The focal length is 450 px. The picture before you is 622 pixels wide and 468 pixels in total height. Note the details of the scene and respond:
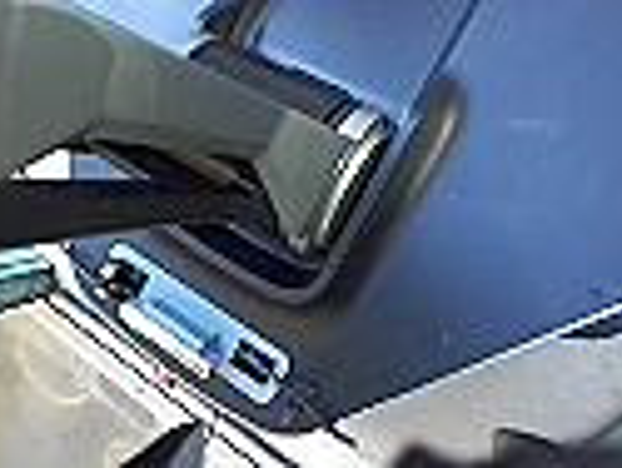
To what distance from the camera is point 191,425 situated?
0.101 m

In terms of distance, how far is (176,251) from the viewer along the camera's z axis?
0.435 metres

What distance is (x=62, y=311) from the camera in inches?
35.78

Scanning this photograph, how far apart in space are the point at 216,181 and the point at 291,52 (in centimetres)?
23.7

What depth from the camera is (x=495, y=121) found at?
0.362 m

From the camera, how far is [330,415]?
0.391 m

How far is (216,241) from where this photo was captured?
1.347 ft

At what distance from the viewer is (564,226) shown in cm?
35.4

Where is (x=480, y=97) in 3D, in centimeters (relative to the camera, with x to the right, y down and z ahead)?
(13.4, -10.9, 36.4)

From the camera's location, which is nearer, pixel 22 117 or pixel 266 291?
pixel 22 117

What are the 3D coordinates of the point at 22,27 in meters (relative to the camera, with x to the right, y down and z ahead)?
(-0.063, -0.046, 0.095)

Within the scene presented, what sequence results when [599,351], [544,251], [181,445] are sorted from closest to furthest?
1. [181,445]
2. [544,251]
3. [599,351]

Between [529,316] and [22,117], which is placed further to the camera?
[529,316]

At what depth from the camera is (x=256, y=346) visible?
1.328ft

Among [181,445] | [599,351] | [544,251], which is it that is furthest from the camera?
[599,351]

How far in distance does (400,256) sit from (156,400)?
0.669 m

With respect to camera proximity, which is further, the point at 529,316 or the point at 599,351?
the point at 599,351

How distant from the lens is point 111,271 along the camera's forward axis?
449 millimetres

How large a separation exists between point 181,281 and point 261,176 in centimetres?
22.6

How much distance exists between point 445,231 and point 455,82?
120 mm

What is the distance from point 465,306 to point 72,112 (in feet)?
1.063

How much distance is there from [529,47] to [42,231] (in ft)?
1.203

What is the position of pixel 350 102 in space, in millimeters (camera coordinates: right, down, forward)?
(28, -94, 321)
